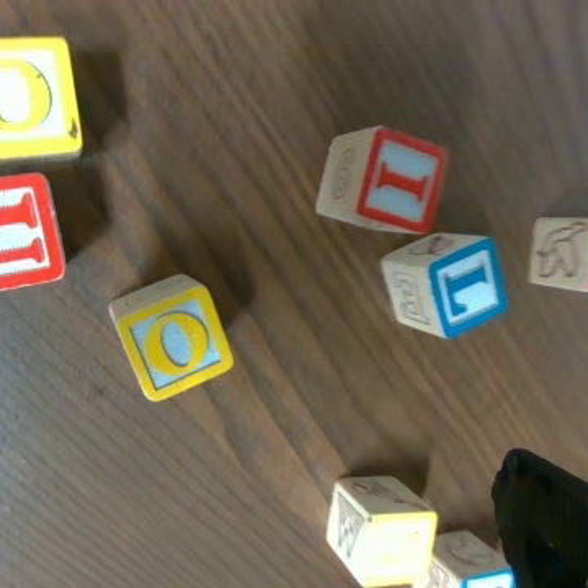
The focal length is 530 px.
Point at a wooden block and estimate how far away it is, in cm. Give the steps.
Pixel: (164, 317)
Endpoints: (128, 354), (218, 316)
Size in pixels = sqrt((218 - 128)^2 + (354 - 316)^2) = 98 px
Physical size ≈ 3.0 cm
Distance = focal length * physical size / size in pixels = 530 * 3.0 / 98 = 16.2 cm
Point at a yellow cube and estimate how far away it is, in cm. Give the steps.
Pixel: (12, 72)
Endpoints: (12, 38), (19, 157)
Size in pixels = sqrt((19 - 12)^2 + (157 - 38)^2) = 119 px
Physical size ≈ 3.1 cm
Distance = focal length * physical size / size in pixels = 530 * 3.1 / 119 = 13.8 cm
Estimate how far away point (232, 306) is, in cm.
19.9
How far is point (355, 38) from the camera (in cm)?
19.7
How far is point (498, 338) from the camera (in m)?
0.240
